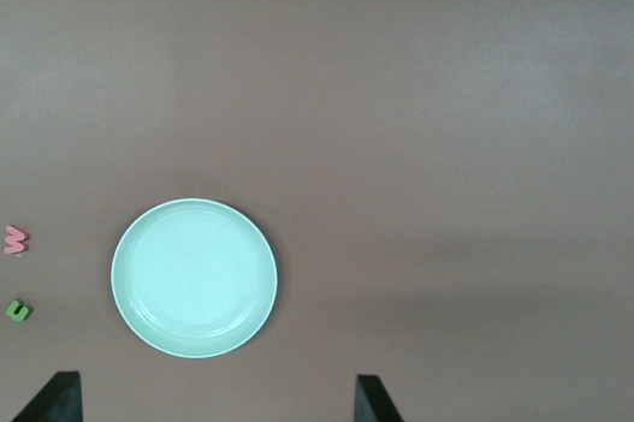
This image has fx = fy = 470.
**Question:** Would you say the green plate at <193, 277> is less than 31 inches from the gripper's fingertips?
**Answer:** Yes.

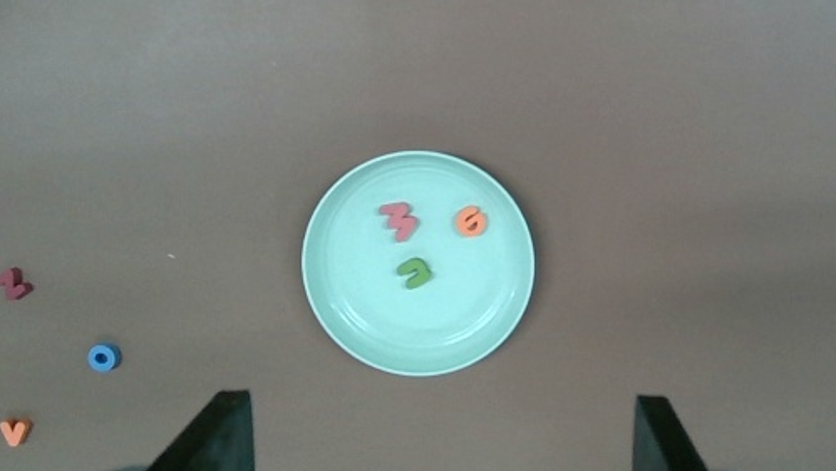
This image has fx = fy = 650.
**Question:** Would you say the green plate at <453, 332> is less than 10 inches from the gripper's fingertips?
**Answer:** No.

